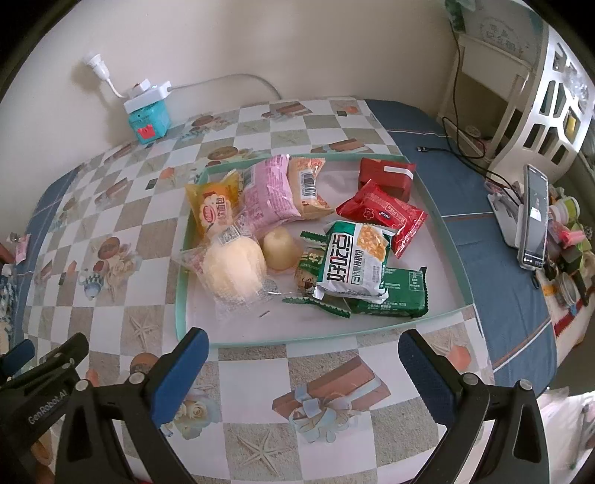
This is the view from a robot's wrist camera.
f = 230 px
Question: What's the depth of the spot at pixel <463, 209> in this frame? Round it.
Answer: 28 centimeters

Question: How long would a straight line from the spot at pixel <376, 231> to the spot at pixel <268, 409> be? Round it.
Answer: 18 centimeters

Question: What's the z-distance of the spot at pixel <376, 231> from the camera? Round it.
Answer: 19 centimeters

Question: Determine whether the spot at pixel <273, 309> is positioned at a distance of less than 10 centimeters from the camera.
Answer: Nope

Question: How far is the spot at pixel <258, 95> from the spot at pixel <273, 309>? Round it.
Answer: 48 centimeters

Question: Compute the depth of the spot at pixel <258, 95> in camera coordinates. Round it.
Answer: 41 centimeters

